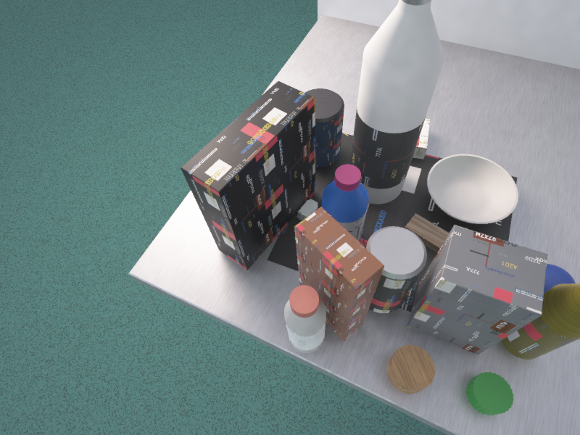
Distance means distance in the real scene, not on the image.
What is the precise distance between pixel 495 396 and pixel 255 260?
33.8 cm

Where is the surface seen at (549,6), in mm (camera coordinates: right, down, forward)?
(464, -379, 678)

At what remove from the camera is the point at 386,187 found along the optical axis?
0.56 metres

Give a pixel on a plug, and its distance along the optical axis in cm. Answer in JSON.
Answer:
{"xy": [307, 209], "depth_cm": 58.5}

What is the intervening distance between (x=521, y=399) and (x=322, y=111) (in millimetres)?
445

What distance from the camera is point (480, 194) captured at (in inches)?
23.19

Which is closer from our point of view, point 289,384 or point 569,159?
point 569,159

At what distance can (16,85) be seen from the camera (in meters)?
2.08

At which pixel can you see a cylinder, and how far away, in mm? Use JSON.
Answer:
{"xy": [410, 369], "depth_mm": 434}

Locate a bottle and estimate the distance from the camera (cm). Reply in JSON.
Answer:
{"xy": [305, 319], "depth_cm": 39.0}

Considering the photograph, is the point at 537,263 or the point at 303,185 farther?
the point at 303,185

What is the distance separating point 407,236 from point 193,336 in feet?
3.46

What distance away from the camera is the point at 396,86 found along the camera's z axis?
1.337ft

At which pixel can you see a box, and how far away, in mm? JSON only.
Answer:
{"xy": [336, 270], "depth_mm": 346}

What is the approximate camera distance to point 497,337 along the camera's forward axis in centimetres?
40.7

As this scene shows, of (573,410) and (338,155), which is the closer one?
(573,410)

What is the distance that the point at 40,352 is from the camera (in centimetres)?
129.4

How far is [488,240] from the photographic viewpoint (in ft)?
1.24

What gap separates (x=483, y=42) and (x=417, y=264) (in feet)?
2.00

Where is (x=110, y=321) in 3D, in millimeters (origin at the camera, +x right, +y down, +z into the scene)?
(-635, 368, 1338)

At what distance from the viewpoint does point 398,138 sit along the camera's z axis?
0.47m
